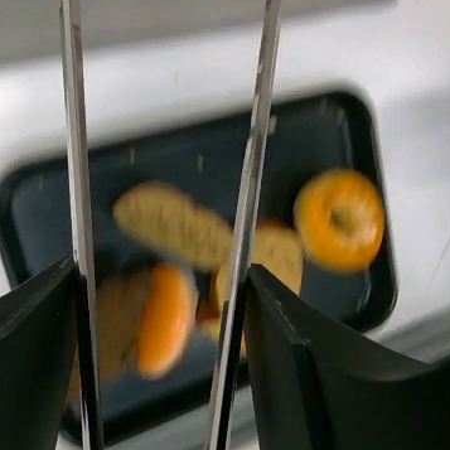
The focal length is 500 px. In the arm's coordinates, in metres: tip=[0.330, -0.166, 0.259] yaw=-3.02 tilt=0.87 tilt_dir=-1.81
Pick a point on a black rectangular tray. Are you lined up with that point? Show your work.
Black rectangular tray: at (324, 132)
Spot straight below the gripper: (52, 209)
Gap right in the image ~ 0.245 m
Gap up in the image ~ 0.064 m
Image right, in the arm's axes = (cos(yaw), sin(yaw)) = (cos(-3.02), sin(-3.02)) = (-0.993, -0.121)
Image up, in the arm's axes = (-sin(yaw), cos(yaw)) = (0.121, -0.993)
Move = gap right * image right + gap up * image up = 0.245 * (-0.993, -0.121) + 0.064 * (0.121, -0.993) = (-0.236, -0.093) m
Goal = tip + move = (0.330, -0.166) + (-0.236, -0.093) = (0.094, -0.259) m
Distance to move = sqrt((-0.236)**2 + (-0.093)**2) = 0.254 m
Lined up (within 0.02 m)? 0.254 >= 0.02, so no
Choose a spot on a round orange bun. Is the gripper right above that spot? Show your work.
Round orange bun: at (168, 322)
Spot straight below the gripper: (52, 209)
Gap right in the image ~ 0.077 m
Gap up in the image ~ -0.083 m
Image right, in the arm's axes = (cos(yaw), sin(yaw)) = (cos(-3.02), sin(-3.02)) = (-0.993, -0.121)
Image up, in the arm's axes = (-sin(yaw), cos(yaw)) = (0.121, -0.993)
Move = gap right * image right + gap up * image up = 0.077 * (-0.993, -0.121) + (-0.083) * (0.121, -0.993) = (-0.087, 0.073) m
Goal = tip + move = (0.330, -0.166) + (-0.087, 0.073) = (0.243, -0.093) m
Distance to move = sqrt((-0.087)**2 + 0.073**2) = 0.114 m
Lined up (within 0.02 m)? 0.114 >= 0.02, so no
